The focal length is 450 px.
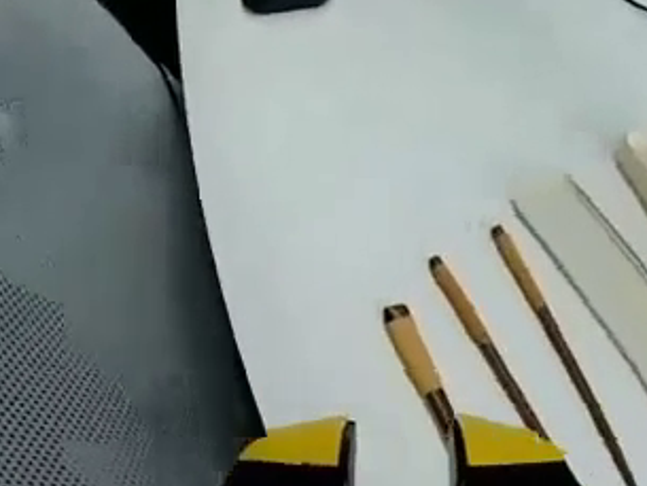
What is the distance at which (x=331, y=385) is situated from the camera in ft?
0.789

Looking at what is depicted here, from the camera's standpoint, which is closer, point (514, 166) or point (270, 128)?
point (514, 166)

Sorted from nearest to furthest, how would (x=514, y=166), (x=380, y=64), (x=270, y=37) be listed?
(x=514, y=166) < (x=380, y=64) < (x=270, y=37)

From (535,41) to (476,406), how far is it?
0.359m

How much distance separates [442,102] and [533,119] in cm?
7.7

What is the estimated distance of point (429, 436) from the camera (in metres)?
0.219

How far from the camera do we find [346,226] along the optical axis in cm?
29.1

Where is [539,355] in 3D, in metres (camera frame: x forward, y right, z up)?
(0.233, 0.123, -0.067)

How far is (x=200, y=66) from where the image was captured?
40.0 centimetres

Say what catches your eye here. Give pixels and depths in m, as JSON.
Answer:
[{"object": "longest utensil", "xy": [561, 346], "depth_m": 0.231}, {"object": "shortest utensil", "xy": [414, 361], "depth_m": 0.235}, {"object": "flat pale lid", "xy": [628, 315], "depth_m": 0.234}, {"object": "white table", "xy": [391, 128], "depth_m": 0.333}]

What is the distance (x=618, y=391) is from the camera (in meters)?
0.213

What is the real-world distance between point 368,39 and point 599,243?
27.9 centimetres

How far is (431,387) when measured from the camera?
22.7 centimetres

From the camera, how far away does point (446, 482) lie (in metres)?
0.205

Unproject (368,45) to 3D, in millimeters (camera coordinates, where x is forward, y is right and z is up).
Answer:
(390, 38, 185)

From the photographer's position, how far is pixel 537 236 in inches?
10.64

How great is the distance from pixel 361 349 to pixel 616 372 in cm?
15.5
